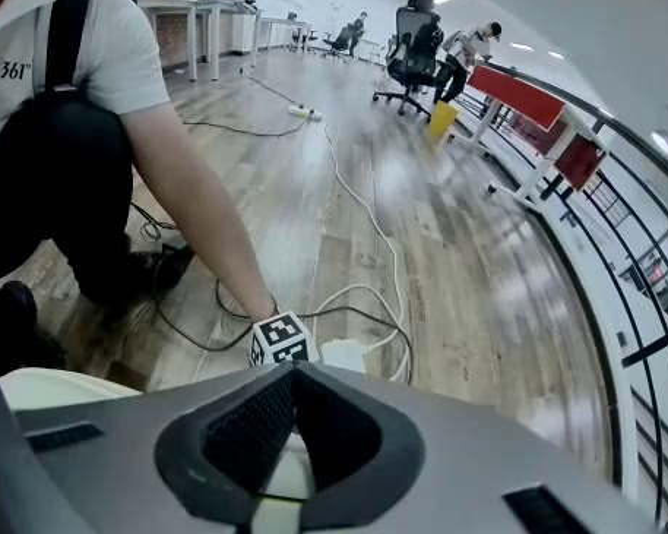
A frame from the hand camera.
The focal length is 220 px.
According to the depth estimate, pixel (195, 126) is 91 centimetres from the camera.
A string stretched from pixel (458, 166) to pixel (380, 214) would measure 113 centimetres.
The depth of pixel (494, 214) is 120 centimetres.
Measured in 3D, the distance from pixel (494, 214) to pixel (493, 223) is 13 centimetres.
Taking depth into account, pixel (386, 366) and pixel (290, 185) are 69 centimetres apart.
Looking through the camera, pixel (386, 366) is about 52 centimetres away.
